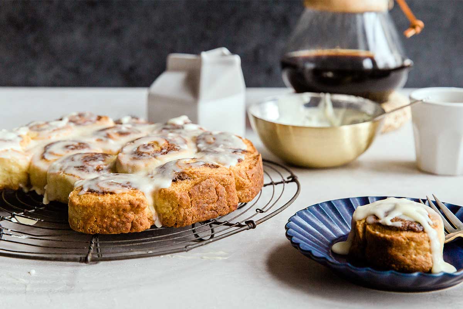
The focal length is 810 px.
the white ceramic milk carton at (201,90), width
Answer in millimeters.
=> 77 millimeters
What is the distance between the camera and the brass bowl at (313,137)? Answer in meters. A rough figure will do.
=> 0.75 meters
